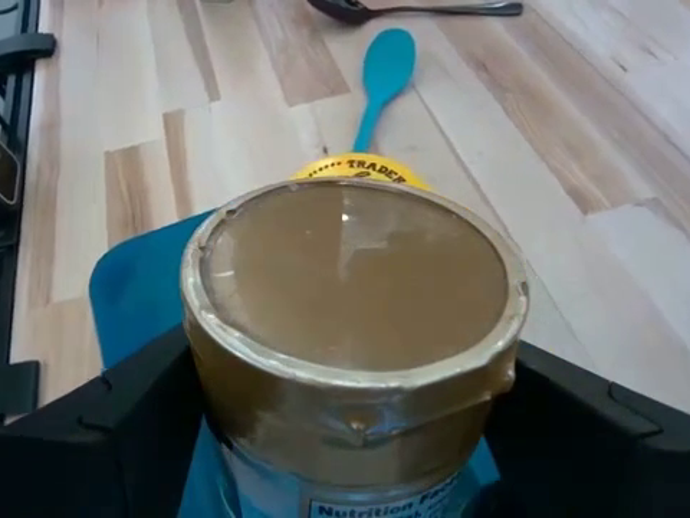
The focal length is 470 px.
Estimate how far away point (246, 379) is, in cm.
6.9
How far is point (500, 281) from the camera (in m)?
0.08
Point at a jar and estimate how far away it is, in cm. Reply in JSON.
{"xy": [350, 324], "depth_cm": 7.5}
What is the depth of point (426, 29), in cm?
36.1
